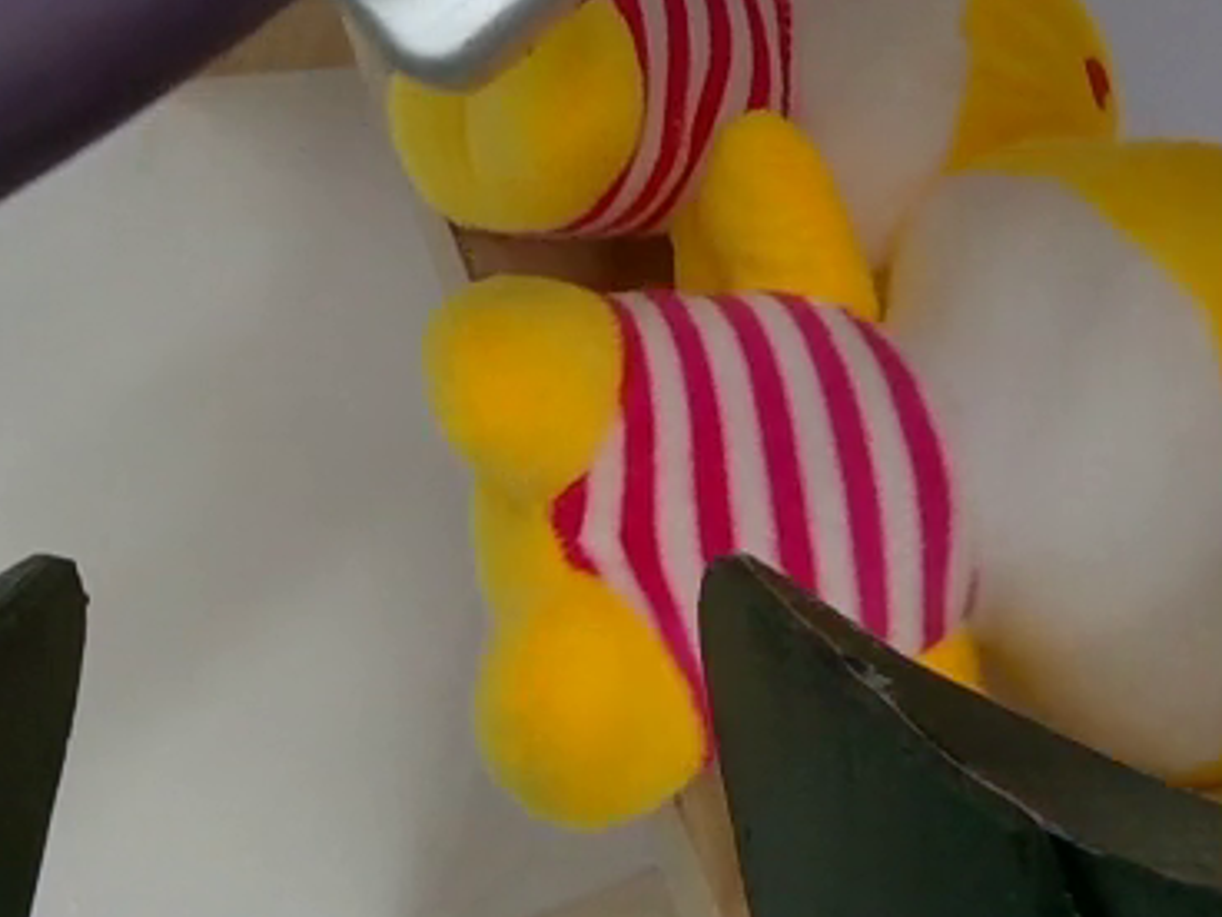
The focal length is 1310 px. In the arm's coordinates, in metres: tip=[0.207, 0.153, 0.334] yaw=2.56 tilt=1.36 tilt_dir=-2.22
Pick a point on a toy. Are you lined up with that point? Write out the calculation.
Toy: at (891, 21)
Going straight down, the gripper lands at: (76, 895)
Error right in the picture ≈ 0.121 m
Error up in the picture ≈ 0.150 m
Picture right, in the arm's axes = (cos(yaw), sin(yaw)) = (cos(2.56), sin(2.56)) = (-0.836, 0.549)
Picture up, in the arm's axes = (-sin(yaw), cos(yaw)) = (-0.549, -0.836)
Move = error right × picture right + error up × picture up = 0.121 × (-0.836, 0.549) + 0.150 × (-0.549, -0.836) = (-0.184, -0.059) m
New position = tip + move = (0.207, 0.153) + (-0.184, -0.059) = (0.023, 0.094) m
Length of the move = √((-0.184)² + (-0.059)²) = 0.193 m
Lined up (within 0.02 m)? 0.193 ≥ 0.02, so no
